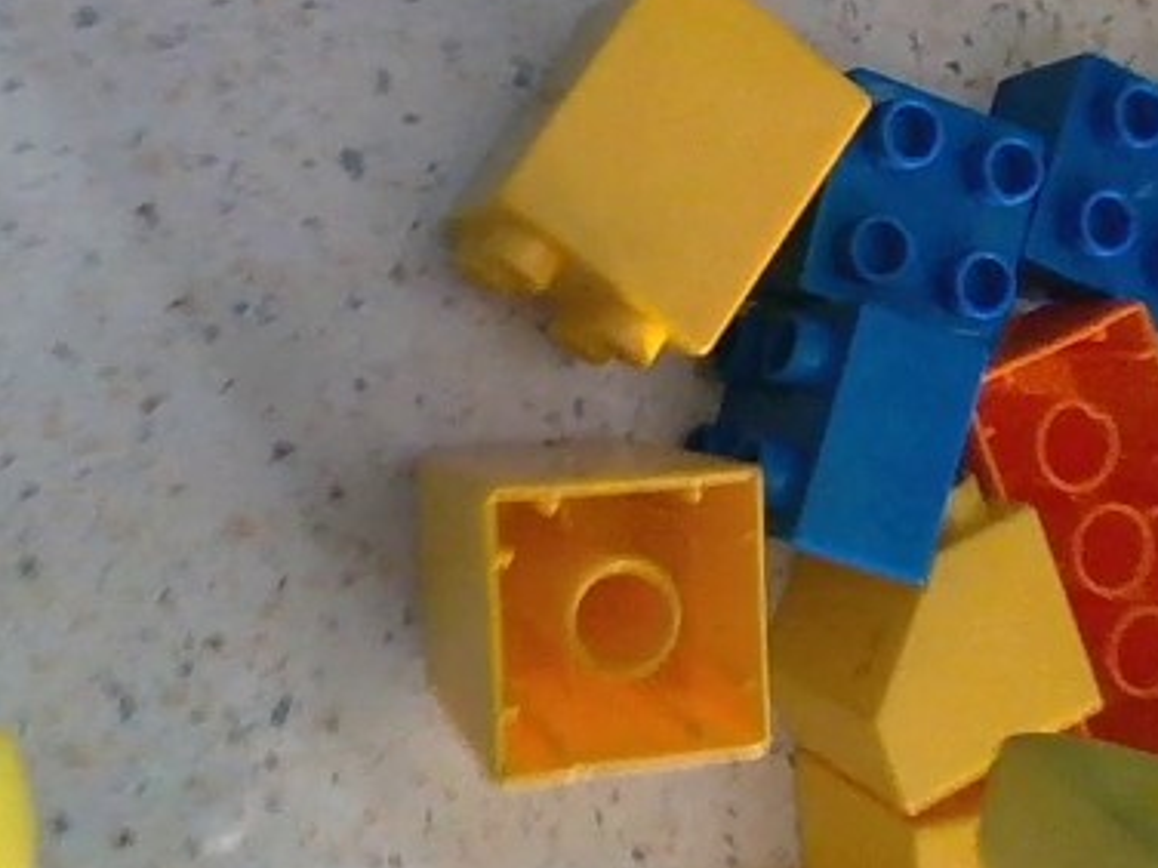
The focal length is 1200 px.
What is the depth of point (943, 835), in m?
0.150
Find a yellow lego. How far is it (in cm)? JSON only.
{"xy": [666, 155], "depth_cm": 14.0}
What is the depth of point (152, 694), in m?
0.157
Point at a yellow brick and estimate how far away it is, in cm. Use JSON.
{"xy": [906, 684], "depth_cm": 14.8}
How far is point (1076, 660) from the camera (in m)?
0.154
